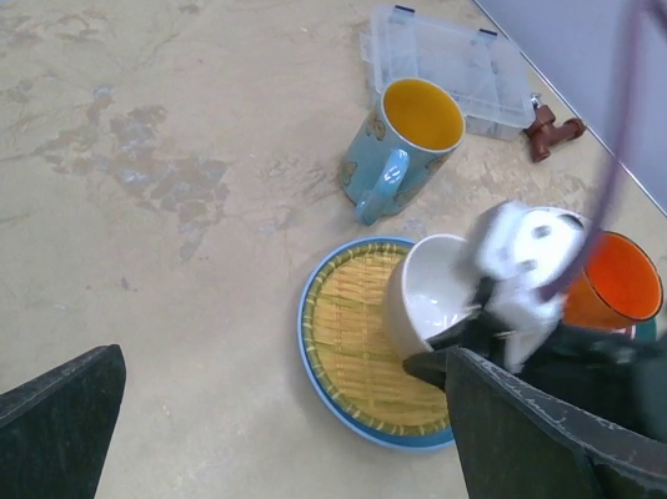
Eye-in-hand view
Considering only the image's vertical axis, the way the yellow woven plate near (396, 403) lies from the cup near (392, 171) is down.
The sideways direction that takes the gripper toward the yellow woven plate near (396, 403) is right.
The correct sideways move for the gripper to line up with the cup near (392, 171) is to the right.
